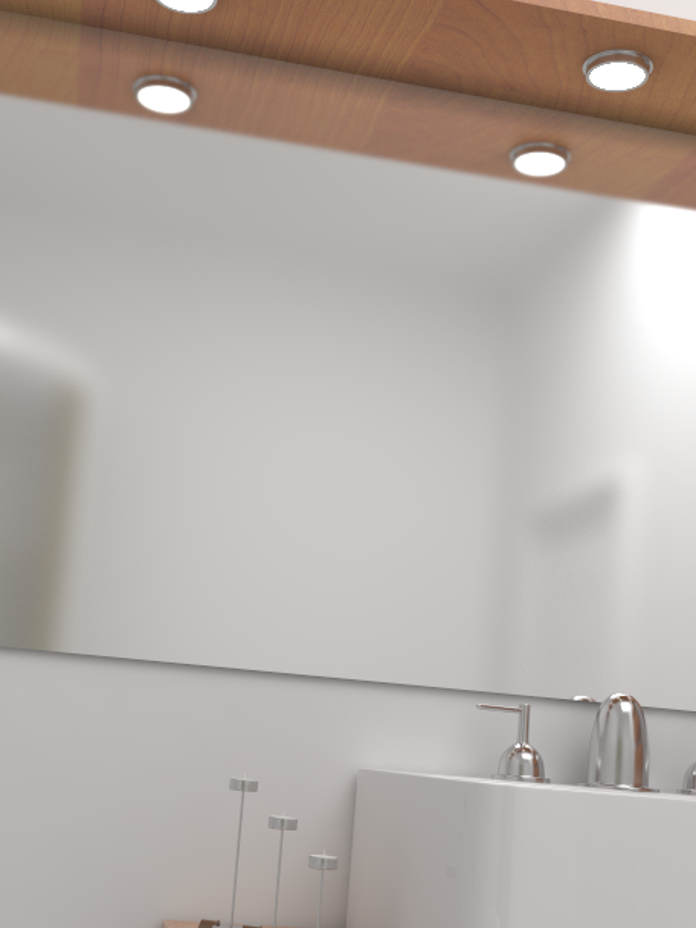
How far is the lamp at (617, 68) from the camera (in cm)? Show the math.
Endpoints: (582, 69), (652, 69)
Actual size ≈ 9.8 cm
Size in pixels = 652 - 582 = 70 px
Focal length ≈ 1350 px
Distance from the camera = focal length × actual size / size in pixels = 1350 × 9.8 / 70 = 189.0 cm
